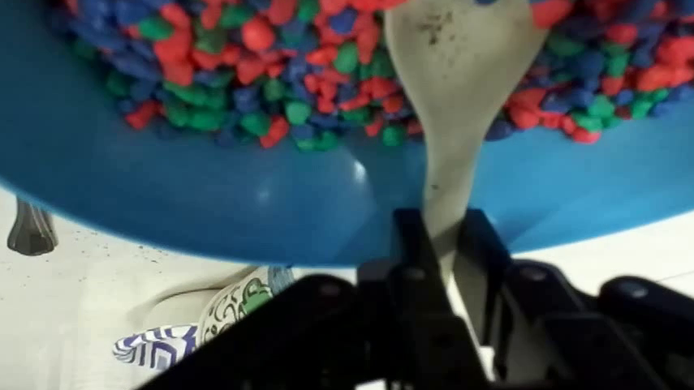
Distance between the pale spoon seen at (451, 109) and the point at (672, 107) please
approx 5.1 cm
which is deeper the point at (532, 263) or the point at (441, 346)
The farther one is the point at (532, 263).
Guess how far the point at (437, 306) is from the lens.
11.5 cm, roughly.
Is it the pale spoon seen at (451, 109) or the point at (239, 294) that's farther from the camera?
I'd go with the point at (239, 294).
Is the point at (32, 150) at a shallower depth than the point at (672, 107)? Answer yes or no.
Yes.
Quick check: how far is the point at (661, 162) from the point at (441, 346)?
Straight line: 8.2 cm.
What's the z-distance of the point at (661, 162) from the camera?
14.3 cm from the camera.
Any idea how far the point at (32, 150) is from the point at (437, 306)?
8.2 cm
